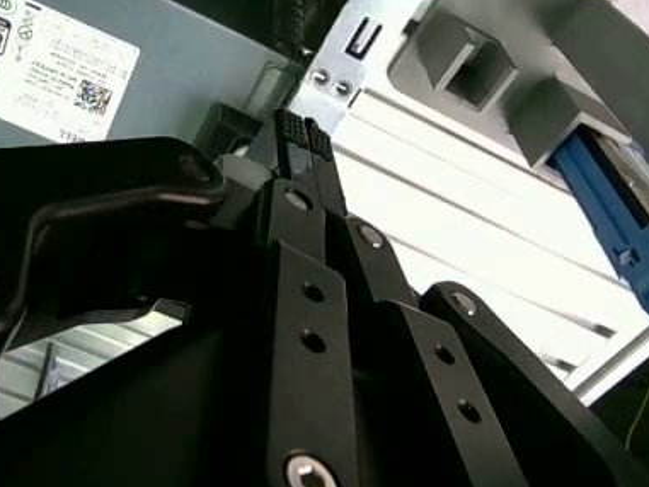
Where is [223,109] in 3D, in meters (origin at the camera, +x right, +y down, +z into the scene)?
(-0.031, -0.041, 0.202)

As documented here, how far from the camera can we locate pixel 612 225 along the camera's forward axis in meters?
0.302

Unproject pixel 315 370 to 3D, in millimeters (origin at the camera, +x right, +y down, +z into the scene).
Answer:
(-1, 15, 81)

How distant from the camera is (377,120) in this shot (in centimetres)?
38.7

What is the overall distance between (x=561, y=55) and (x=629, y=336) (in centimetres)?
22.9

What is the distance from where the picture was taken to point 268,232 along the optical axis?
10.8 centimetres

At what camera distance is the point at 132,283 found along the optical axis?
0.106 meters

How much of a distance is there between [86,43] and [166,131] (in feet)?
0.120

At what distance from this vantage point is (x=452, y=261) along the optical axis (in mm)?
452

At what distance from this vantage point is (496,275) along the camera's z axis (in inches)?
18.13

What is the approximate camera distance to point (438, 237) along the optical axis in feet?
1.444

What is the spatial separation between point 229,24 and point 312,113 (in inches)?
1.43

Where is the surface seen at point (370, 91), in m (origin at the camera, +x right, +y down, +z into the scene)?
(0.025, -0.085, 0.376)

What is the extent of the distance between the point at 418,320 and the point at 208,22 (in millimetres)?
124

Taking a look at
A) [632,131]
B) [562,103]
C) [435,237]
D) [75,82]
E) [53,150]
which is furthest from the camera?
[435,237]

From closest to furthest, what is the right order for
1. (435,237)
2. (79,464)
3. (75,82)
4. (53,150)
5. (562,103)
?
(79,464)
(53,150)
(75,82)
(562,103)
(435,237)

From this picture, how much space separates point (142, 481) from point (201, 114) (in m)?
0.156

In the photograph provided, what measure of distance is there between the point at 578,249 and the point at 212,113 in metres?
0.316

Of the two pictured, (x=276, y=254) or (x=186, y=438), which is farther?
(x=276, y=254)

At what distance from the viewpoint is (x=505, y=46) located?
1.177 ft

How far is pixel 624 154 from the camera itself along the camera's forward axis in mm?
341

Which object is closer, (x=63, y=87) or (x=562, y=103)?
(x=63, y=87)

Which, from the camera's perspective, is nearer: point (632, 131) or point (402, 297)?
point (402, 297)
